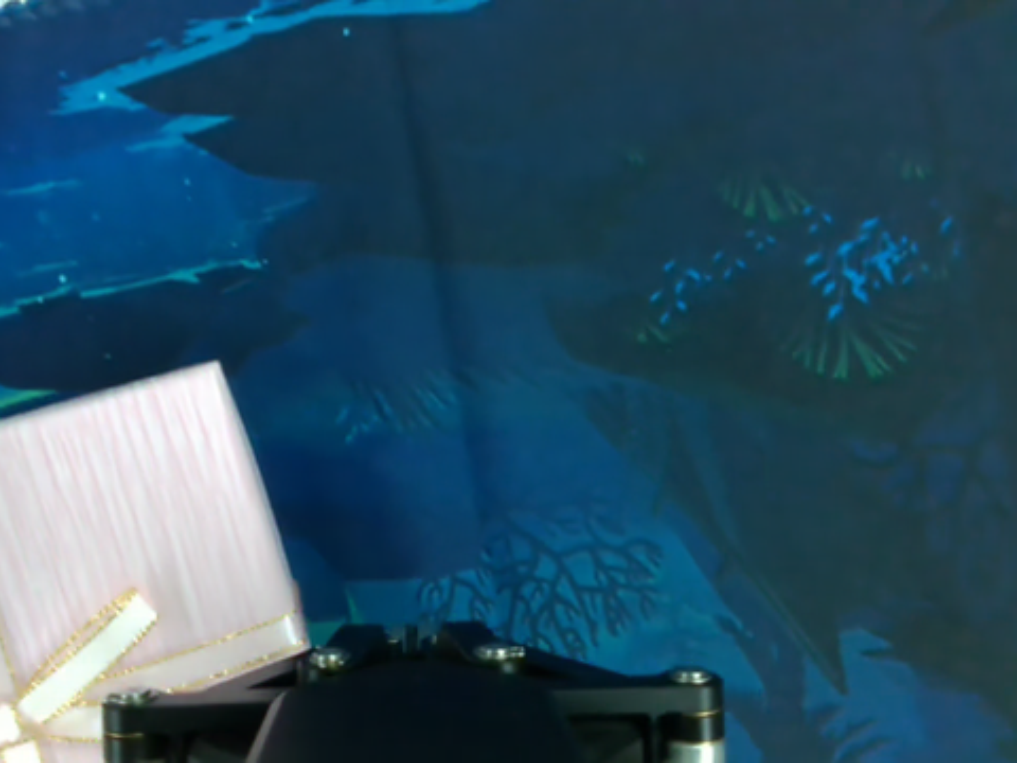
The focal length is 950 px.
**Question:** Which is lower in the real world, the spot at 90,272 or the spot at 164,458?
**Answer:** spot at 90,272

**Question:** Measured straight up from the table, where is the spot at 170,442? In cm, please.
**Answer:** 6.1

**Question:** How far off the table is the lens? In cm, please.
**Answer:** 30.0

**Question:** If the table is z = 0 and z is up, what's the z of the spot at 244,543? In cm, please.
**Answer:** 5.8

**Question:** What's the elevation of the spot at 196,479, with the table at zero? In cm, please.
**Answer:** 6.0

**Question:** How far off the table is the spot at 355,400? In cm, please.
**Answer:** 0.0

